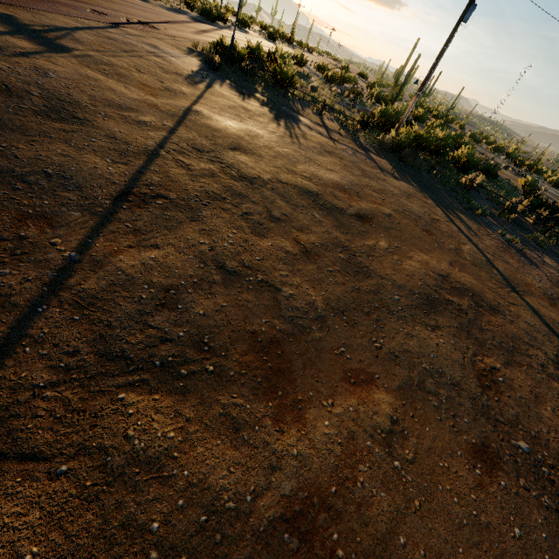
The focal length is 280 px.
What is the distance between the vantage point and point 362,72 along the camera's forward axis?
253 feet

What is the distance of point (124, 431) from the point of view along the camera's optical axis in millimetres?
2607

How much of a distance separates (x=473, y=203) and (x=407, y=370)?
14846 mm

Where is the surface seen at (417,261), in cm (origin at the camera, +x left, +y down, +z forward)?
(-364, -47, 734)

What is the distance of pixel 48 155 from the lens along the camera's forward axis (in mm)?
5008

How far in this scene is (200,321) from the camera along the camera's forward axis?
3750 mm

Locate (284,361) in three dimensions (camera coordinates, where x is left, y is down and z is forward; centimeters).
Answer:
(-7, 112, 382)

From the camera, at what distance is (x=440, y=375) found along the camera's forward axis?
4.66m

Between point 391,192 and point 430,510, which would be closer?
point 430,510

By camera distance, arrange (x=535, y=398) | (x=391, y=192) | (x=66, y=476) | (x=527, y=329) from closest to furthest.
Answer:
(x=66, y=476)
(x=535, y=398)
(x=527, y=329)
(x=391, y=192)

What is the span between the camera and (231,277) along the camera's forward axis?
4.56 metres

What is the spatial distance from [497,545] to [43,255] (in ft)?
21.0

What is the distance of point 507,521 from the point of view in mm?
3324

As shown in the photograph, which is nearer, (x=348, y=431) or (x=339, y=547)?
(x=339, y=547)

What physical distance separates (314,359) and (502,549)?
112 inches

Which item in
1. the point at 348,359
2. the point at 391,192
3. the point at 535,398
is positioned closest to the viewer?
the point at 348,359

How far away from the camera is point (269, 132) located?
10.5 metres

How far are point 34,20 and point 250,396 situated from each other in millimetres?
15005

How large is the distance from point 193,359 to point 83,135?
5.59 meters

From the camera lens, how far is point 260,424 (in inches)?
123

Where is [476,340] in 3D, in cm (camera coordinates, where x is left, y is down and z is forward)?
(-410, 126, 581)

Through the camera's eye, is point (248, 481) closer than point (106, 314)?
Yes

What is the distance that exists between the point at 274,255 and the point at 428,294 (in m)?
3.70
